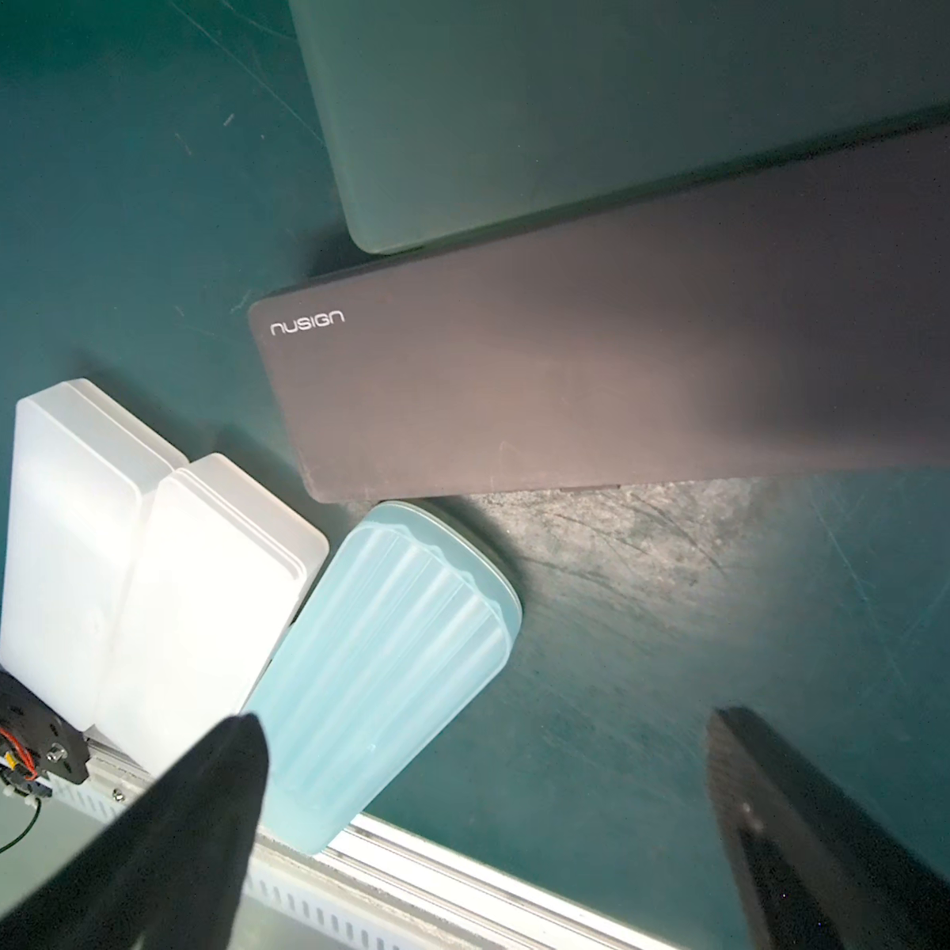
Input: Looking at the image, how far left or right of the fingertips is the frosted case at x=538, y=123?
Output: Right by 1.4 centimeters
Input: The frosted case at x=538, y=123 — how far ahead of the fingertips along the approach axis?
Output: About 8.4 centimeters
